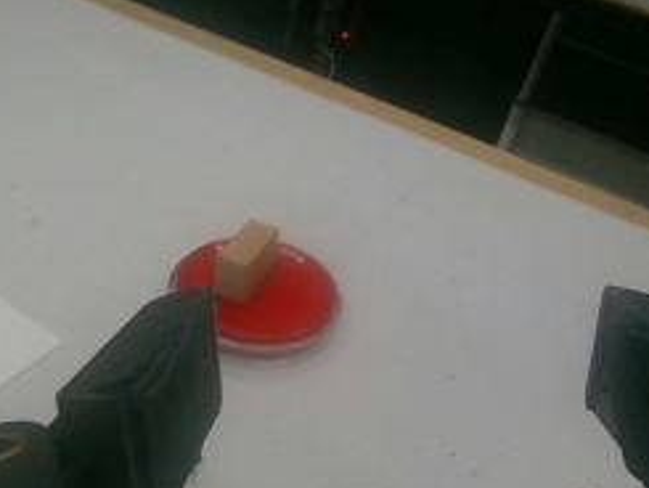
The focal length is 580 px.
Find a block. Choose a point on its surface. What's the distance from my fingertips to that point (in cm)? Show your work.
Where the fingertips would meet: at (404, 340), depth ≈ 11.2 cm
Block: at (247, 258), depth ≈ 24.5 cm
Ahead = object depth - fingertip depth = 24.5 - 11.2 = 13.3 cm
Right of the fingertips ≈ -5.6 cm
Down from the fingertips ≈ -2.7 cm
Straight-line distance = √(ahead² + right² + down²) = √(13.3² + (-5.6)² + (-2.7)²) = 14.7 cm
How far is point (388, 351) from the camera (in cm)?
27.8
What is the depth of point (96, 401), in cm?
6.4
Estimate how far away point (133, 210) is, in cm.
31.7
